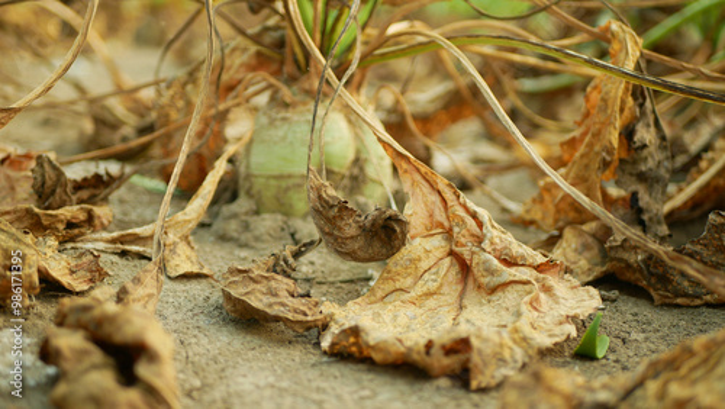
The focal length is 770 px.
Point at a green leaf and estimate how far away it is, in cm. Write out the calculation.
Location: (593, 341)
Edges: (590, 357), (599, 312)
Span in the image = √((599 - 590)² + (357 - 312)²) = 46 px
True span ≈ 1.8 cm
Distance from the camera = focal length · true span / span in the image = 770 · 1.8 / 46 = 30.1 cm
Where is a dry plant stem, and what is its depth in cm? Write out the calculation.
Location: (180, 122)
Edges: (61, 163), (279, 81)
Span in the image = √((279 - 61)² + (163 - 81)²) = 233 px
True span ≈ 14.0 cm
Distance from the camera = focal length · true span / span in the image = 770 · 14.0 / 233 = 46.3 cm
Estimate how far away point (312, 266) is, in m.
0.397
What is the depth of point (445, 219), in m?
0.350
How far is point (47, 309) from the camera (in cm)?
30.9
